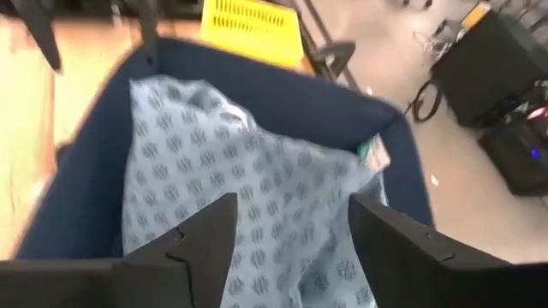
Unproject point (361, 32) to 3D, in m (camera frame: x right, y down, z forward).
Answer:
(0.735, -1.014, 2.268)

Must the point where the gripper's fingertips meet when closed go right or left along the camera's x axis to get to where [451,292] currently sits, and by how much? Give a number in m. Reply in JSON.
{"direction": "right", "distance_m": 0.027}

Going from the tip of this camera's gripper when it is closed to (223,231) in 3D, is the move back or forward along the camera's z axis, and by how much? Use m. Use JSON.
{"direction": "back", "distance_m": 0.026}

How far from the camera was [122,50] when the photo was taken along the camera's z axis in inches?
15.12

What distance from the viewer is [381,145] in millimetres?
327

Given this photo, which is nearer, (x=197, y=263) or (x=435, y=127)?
(x=197, y=263)

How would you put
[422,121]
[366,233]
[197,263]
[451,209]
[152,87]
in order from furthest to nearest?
[422,121] > [451,209] > [152,87] > [366,233] > [197,263]

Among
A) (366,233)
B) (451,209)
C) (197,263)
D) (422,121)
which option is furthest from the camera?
(422,121)

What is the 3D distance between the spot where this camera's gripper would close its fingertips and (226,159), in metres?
0.116

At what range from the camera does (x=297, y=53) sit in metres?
0.416

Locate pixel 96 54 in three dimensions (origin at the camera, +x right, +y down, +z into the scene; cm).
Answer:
(-23.5, -13.7, 36.8)

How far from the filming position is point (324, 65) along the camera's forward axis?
0.495 m

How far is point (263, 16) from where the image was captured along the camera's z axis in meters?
0.444

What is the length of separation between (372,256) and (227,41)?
1.221ft

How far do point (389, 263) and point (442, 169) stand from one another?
1.888 m

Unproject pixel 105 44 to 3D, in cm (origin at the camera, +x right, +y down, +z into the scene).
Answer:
(-23.0, -15.5, 38.0)

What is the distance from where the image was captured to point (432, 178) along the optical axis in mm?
1617

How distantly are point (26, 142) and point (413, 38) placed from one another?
2.875 metres

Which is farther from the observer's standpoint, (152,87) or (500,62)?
(500,62)

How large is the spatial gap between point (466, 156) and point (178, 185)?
2.098 meters

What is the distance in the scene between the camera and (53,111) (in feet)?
1.028

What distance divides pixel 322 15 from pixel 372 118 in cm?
220.1

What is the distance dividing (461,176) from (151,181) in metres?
1.960

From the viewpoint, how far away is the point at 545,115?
1607 millimetres

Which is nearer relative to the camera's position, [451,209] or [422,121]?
[451,209]

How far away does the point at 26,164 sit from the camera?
0.915ft

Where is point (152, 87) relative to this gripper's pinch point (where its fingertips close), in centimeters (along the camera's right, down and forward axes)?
(-10.0, -7.0, 9.9)
